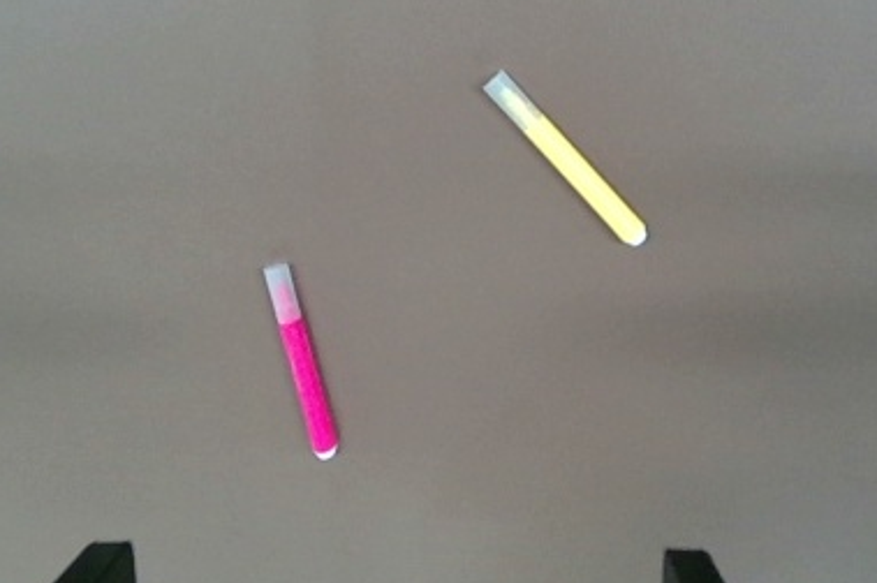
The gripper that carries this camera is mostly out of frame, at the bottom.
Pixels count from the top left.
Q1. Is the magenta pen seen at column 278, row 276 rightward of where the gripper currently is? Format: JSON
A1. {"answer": false}

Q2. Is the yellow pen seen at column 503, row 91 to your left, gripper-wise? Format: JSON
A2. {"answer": false}

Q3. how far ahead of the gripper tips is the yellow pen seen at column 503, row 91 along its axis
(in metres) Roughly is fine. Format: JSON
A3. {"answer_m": 0.37}

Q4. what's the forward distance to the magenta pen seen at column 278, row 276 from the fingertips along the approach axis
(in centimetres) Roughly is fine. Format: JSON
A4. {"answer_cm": 39}

